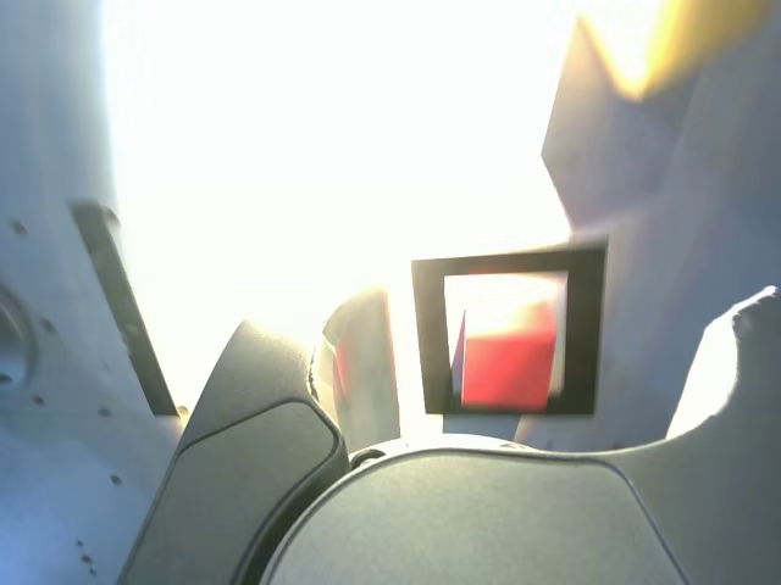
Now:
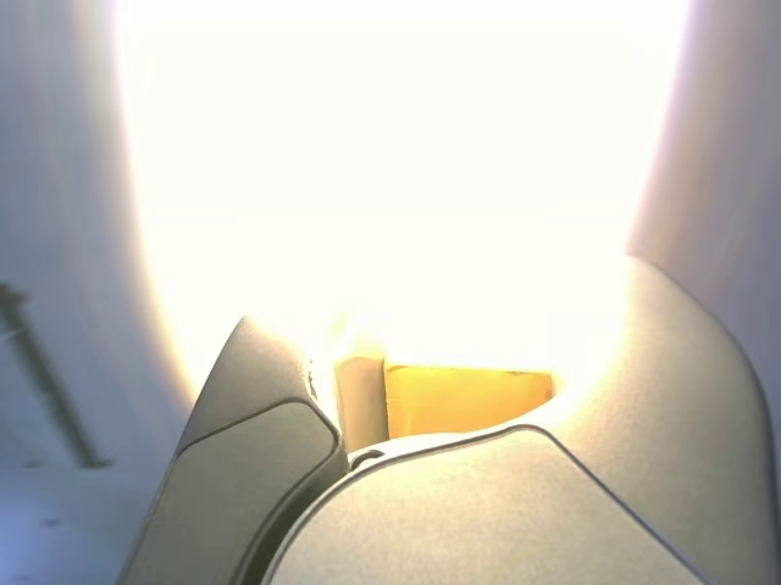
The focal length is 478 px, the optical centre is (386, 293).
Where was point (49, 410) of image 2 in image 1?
[127, 348]
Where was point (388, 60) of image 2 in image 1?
out of view
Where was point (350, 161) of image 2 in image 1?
[490, 43]
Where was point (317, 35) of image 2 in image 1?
out of view
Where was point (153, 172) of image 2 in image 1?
[268, 65]
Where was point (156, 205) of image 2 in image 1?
[268, 104]
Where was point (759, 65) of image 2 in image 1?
out of view
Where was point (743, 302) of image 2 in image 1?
out of view
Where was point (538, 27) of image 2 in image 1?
out of view
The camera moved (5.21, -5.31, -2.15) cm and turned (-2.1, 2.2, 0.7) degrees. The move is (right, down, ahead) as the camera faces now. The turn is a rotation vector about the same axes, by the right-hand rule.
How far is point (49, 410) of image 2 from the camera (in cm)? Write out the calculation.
Match in image 1: (127, 348)
Lens distortion: small
Without the rotation = (127, 348) rotated by (2.1, -2.2, -0.7) degrees = (104, 335)
Shift in y = 335 - 410 = -75 px
Pixels from centre = 335 - 293 = 42 px
Depth = (focal length · move down - pixels from centre · move ahead) / shift = (478 · (-5.31) - 42 · (-2.15)) / (-75) = (-2538.18 - (-90.3)) / (-75) = -2447.88 / (-75) = 32.6 cm
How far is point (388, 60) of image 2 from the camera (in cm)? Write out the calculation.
Match in image 1: out of view, so can't triangulate
Estimated depth ≈ 19.8 cm
